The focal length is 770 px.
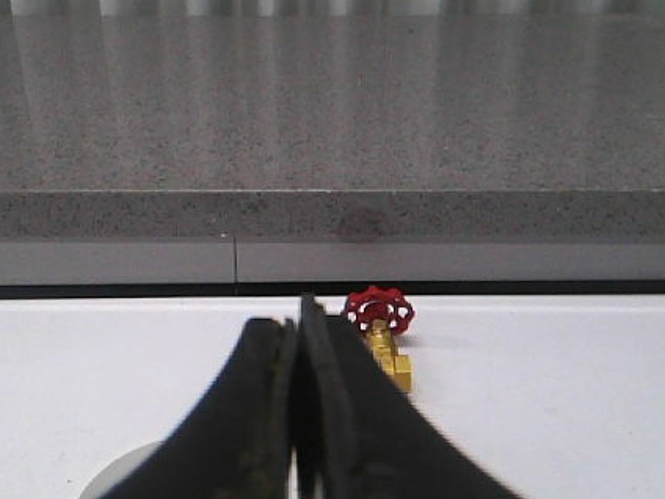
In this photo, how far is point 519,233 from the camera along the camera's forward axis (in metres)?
0.590

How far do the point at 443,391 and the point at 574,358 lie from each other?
0.331 ft

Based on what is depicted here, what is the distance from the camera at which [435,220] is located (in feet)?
1.917

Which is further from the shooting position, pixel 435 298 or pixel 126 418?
pixel 435 298

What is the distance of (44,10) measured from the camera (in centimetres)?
106.1

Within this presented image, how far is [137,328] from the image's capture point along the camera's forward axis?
1.899 feet

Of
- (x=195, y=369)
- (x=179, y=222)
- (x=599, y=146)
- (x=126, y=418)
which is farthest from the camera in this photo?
(x=599, y=146)

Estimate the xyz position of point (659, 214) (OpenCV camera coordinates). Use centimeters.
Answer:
(23.8, -2.7, 57.7)

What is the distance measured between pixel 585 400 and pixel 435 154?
217 millimetres

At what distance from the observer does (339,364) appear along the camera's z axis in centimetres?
10.4

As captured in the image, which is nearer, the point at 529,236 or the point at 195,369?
the point at 195,369

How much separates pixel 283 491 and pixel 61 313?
0.559 metres

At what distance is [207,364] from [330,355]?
44.9 cm

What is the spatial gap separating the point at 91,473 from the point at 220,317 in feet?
0.546

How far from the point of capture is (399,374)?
0.503m

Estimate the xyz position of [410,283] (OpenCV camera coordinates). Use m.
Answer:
(0.062, 0.027, 0.626)

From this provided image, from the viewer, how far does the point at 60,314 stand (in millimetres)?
596

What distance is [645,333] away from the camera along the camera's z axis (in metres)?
0.575

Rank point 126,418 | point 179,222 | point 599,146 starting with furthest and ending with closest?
point 599,146, point 179,222, point 126,418

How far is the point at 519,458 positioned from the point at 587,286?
0.202 metres

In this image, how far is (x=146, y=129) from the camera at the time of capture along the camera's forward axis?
0.675 m

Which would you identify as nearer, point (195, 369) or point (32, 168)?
point (195, 369)

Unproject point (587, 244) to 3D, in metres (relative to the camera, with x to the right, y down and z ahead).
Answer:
(0.195, -0.005, 0.603)
